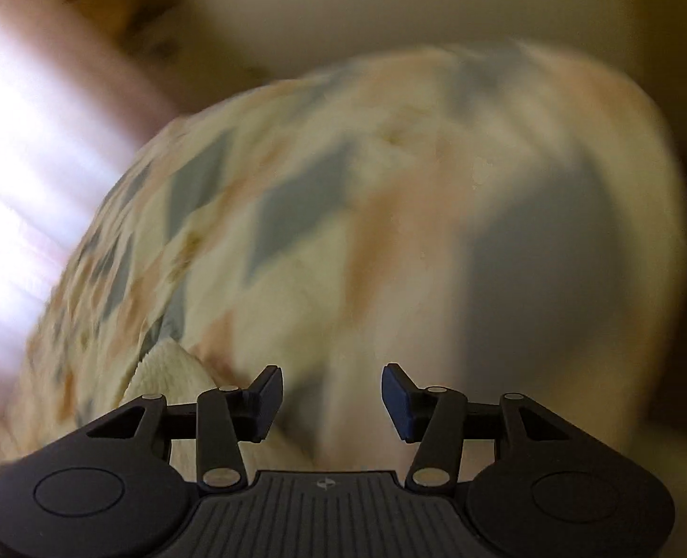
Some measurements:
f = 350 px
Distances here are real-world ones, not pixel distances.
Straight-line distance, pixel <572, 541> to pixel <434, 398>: 2.4 in.
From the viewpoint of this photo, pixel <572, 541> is 1.4 in away.
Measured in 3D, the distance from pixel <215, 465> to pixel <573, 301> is 5.6 in.
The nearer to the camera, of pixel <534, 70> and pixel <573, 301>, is pixel <573, 301>.
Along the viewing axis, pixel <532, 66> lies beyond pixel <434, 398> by 3.7 in.
